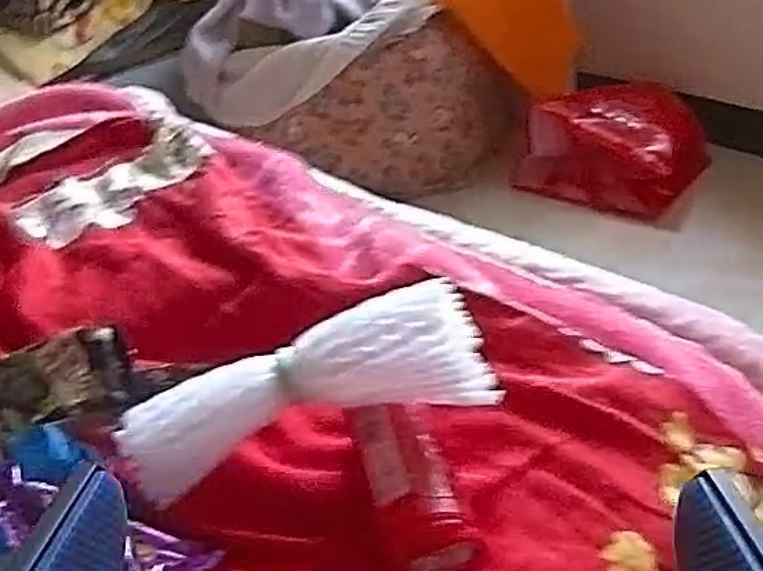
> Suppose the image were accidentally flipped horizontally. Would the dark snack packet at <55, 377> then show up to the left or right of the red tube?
Right.
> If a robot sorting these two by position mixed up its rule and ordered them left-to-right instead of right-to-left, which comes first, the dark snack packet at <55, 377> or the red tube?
The dark snack packet.
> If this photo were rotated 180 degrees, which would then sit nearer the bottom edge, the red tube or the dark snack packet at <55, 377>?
The dark snack packet.
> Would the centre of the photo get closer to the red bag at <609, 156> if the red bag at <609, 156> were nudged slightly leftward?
Yes.
